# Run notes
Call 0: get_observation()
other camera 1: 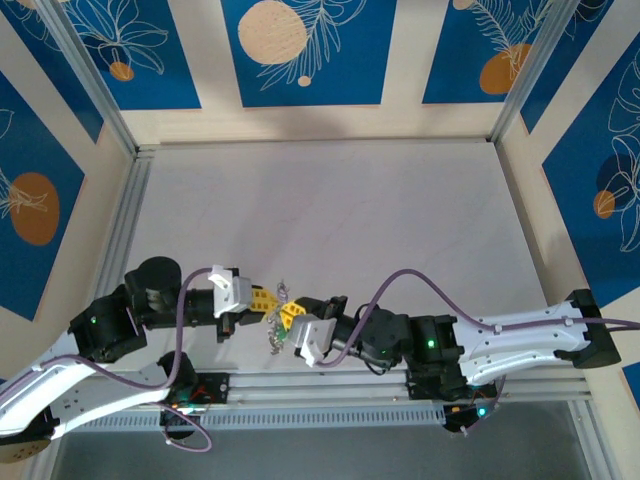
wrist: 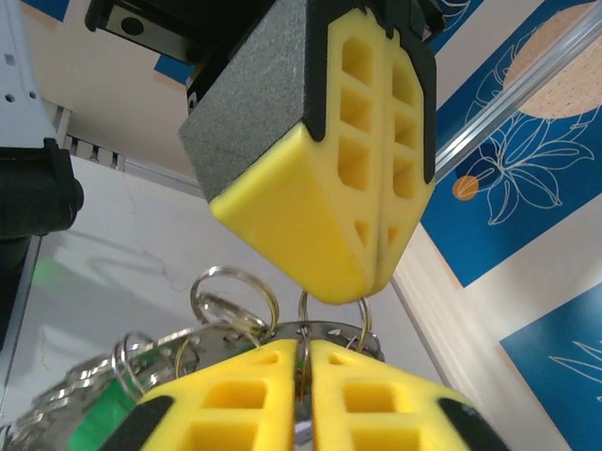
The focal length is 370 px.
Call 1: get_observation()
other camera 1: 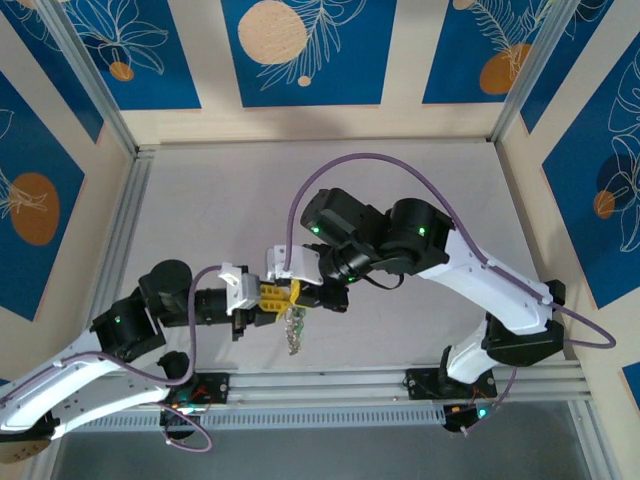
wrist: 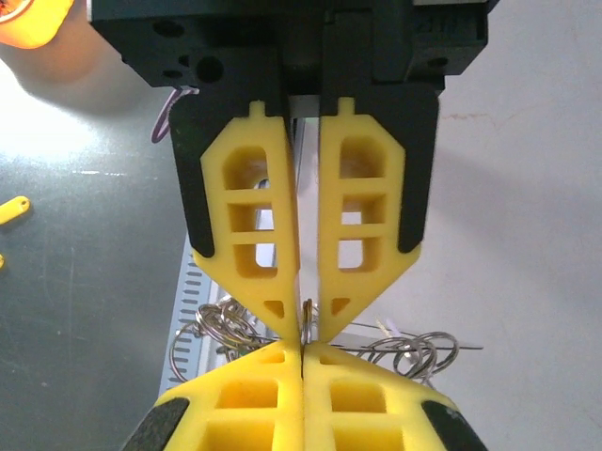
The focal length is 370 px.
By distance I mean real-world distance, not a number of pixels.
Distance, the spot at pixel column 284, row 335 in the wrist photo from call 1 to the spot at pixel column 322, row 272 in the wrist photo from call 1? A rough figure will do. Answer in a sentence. The actual distance between the spot at pixel column 284, row 335 in the wrist photo from call 1 and the spot at pixel column 322, row 272 in the wrist photo from call 1 is close to 0.02m.
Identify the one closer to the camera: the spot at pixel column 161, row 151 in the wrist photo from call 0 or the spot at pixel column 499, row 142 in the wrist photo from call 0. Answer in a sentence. Out of the spot at pixel column 161, row 151 in the wrist photo from call 0 and the spot at pixel column 499, row 142 in the wrist photo from call 0, closest to the camera is the spot at pixel column 161, row 151 in the wrist photo from call 0.
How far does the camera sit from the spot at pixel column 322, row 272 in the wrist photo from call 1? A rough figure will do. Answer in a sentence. Relative to the camera, the spot at pixel column 322, row 272 in the wrist photo from call 1 sits at a depth of 0.09m.
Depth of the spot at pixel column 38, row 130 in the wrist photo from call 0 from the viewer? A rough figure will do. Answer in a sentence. Measured from the camera, the spot at pixel column 38, row 130 in the wrist photo from call 0 is 0.29m away.
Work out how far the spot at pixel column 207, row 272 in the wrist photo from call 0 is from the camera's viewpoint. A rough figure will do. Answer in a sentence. The distance between the lens and the spot at pixel column 207, row 272 in the wrist photo from call 0 is 0.50m.
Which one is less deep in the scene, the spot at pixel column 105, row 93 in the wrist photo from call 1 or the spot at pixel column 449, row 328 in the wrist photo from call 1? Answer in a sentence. When the spot at pixel column 105, row 93 in the wrist photo from call 1 and the spot at pixel column 449, row 328 in the wrist photo from call 1 are compared by distance to the camera, the closer is the spot at pixel column 449, row 328 in the wrist photo from call 1.
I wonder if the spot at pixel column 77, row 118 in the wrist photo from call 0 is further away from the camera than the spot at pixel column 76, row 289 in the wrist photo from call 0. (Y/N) Y.
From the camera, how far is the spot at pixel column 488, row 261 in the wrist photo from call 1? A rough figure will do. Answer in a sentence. As far as I can tell, the spot at pixel column 488, row 261 in the wrist photo from call 1 is 0.43m from the camera.
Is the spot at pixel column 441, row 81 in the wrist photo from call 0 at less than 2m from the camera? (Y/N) Y.
